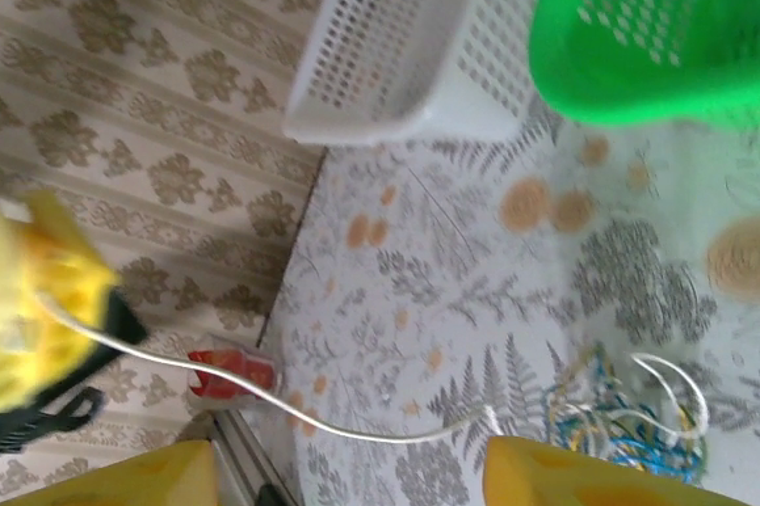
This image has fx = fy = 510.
Find the offset of the green basket at column 645, row 38 from the fingertip point, expressed in the gripper frame. (in metres) Round it. Roughly 0.16 metres to the right, 0.07 metres up and 0.22 metres forward.
